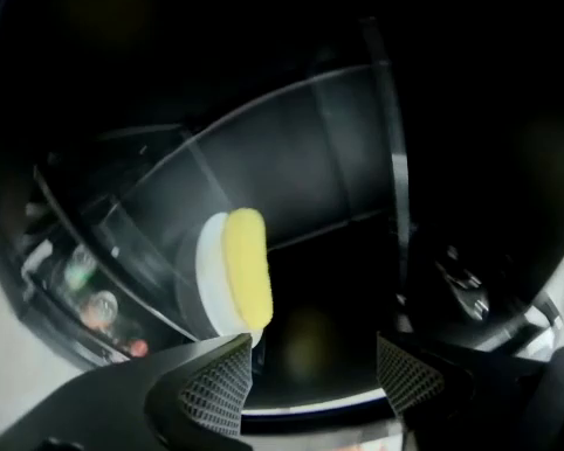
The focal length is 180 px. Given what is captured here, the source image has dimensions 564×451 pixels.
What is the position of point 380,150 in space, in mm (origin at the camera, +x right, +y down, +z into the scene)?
(177, -146, 285)

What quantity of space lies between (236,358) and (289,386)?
169 millimetres

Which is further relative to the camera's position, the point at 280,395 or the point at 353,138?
the point at 353,138

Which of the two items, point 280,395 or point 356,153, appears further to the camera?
point 356,153

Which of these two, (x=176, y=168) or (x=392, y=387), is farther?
(x=176, y=168)

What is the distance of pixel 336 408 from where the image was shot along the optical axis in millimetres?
125

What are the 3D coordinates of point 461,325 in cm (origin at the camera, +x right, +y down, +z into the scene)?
(19.3, 10.8, 11.3)

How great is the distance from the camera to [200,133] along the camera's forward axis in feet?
0.97

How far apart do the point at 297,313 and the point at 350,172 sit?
0.27 metres

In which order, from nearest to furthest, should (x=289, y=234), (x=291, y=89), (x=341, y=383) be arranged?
(x=341, y=383)
(x=291, y=89)
(x=289, y=234)

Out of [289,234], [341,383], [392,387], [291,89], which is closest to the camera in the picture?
[392,387]

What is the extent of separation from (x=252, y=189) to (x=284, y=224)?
0.10m

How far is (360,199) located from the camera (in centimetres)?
33.3

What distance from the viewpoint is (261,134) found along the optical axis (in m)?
0.29

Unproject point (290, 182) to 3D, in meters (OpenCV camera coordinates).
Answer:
(0.015, -0.080, 0.330)

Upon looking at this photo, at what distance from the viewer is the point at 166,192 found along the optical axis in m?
0.34

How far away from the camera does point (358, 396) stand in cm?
12.3

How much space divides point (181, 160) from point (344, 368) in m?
0.42

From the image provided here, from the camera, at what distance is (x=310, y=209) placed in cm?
35.2

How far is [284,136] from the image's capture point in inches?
11.43

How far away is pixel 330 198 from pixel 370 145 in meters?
0.12

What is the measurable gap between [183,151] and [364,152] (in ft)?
1.08

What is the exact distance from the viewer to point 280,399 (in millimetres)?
158
